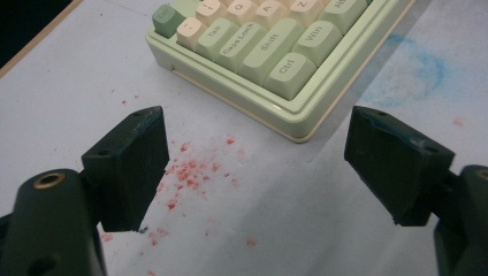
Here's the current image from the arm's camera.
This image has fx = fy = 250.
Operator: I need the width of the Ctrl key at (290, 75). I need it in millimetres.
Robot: 22 millimetres, roughly.
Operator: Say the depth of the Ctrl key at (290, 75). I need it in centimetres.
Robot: Maybe 12.0 centimetres.
